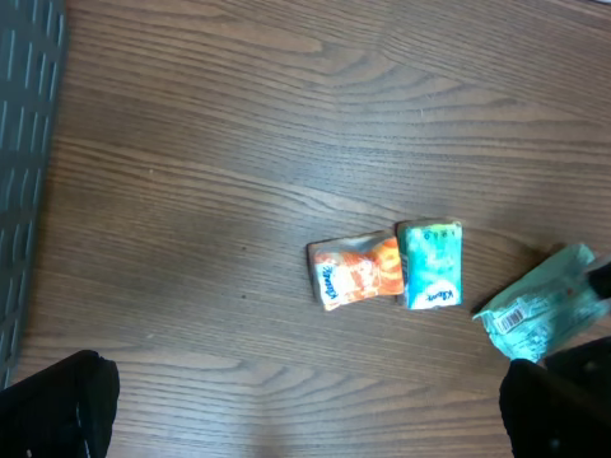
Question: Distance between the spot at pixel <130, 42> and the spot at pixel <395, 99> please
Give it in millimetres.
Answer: 222 millimeters

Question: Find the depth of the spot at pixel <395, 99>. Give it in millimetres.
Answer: 361 millimeters

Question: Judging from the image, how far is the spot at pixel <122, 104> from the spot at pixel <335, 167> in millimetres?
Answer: 180 millimeters

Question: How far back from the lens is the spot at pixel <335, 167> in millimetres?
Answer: 360 millimeters

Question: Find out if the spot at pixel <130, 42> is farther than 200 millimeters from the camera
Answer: yes

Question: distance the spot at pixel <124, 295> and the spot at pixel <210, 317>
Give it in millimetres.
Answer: 74 millimeters

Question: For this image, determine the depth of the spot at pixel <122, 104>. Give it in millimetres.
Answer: 328 millimeters

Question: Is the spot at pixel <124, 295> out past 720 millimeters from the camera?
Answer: no

